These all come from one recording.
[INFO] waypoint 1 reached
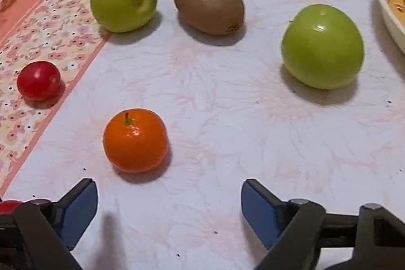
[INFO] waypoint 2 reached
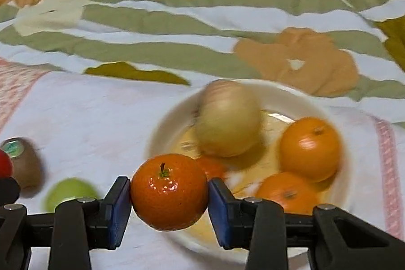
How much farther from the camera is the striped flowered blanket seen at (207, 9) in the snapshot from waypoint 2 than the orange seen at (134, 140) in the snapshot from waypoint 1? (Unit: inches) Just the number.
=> 25.9
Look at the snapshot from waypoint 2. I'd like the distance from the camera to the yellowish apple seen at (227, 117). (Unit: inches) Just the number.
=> 11.2
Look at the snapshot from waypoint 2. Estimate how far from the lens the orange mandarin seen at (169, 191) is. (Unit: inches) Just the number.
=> 5.2
